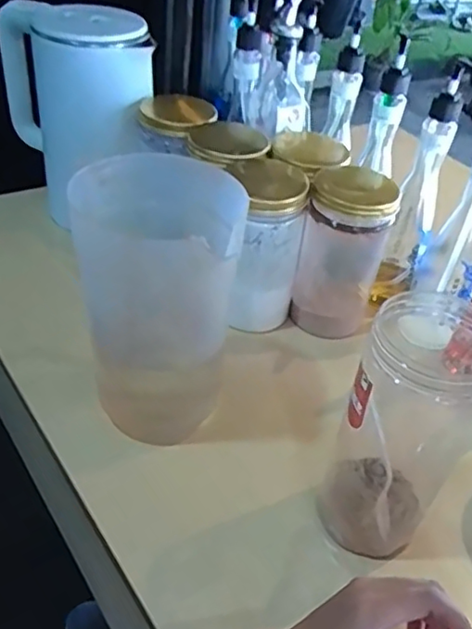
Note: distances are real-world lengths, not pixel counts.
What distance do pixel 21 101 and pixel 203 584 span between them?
0.684 metres

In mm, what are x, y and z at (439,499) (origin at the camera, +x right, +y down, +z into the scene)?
(182, 166, 510)

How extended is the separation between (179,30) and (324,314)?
445 millimetres

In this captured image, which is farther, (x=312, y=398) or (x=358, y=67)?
(x=358, y=67)

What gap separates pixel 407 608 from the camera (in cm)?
33.4

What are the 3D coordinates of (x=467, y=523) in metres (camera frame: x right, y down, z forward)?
(0.205, 0.186, 0.502)

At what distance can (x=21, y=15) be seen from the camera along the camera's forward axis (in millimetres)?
748

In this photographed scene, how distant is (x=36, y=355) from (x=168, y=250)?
0.876ft

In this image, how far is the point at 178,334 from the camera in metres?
0.489

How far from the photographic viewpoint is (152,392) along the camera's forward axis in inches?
21.85

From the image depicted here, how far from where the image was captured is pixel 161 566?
44.7cm

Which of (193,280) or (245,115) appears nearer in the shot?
(193,280)

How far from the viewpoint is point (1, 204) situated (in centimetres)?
86.5

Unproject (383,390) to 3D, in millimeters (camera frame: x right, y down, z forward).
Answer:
(144, 75, 568)

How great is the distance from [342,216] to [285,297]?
114 mm

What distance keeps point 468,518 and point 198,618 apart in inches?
10.02

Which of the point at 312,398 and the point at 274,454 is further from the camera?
the point at 312,398

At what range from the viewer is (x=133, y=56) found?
2.349ft

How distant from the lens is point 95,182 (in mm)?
489

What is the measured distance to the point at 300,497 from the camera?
0.509 m

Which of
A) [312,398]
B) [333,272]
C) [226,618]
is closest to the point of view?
[226,618]

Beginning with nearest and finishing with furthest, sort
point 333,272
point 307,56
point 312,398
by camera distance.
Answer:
point 312,398 < point 333,272 < point 307,56

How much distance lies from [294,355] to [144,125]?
0.326 metres
